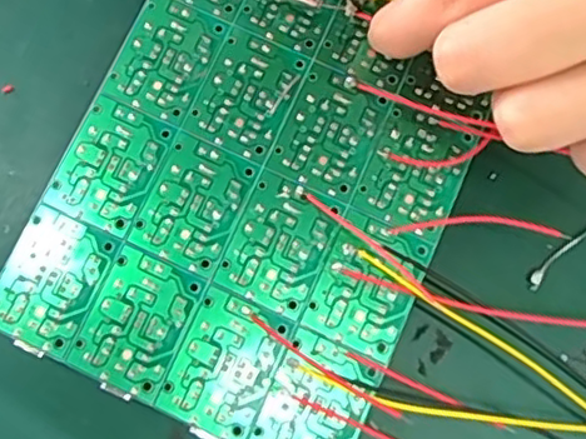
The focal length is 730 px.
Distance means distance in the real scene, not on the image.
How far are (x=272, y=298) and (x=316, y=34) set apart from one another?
0.08 metres

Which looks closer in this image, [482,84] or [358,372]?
[482,84]

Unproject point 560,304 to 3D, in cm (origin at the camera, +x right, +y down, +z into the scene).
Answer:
(7.5, 2.4, 21.9)

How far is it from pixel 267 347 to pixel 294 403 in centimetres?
1.6

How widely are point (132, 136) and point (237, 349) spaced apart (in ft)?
0.21

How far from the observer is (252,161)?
203 mm

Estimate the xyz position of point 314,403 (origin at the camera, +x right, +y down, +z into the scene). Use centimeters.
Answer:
(0.5, 4.7, 19.4)

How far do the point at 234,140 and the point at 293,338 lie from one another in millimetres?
56

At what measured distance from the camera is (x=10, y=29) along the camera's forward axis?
215 mm

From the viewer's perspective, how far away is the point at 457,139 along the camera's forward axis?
0.688ft

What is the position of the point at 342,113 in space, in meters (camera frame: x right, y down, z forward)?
(0.014, -0.030, 0.208)

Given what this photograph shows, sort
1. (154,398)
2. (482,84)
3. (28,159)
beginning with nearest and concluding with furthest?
(482,84) < (154,398) < (28,159)

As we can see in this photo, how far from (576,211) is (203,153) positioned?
0.11m

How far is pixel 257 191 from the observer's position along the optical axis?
0.661 feet

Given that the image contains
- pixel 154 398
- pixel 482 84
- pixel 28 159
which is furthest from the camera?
pixel 28 159

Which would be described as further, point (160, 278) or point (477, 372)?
point (477, 372)

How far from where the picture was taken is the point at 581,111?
156 millimetres

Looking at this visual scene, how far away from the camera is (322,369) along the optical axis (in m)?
0.20

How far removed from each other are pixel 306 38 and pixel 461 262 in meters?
0.08

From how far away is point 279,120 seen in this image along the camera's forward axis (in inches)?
8.10

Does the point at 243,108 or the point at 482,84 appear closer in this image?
the point at 482,84

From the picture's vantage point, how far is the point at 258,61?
20.7cm

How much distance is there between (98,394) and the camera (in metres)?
0.20
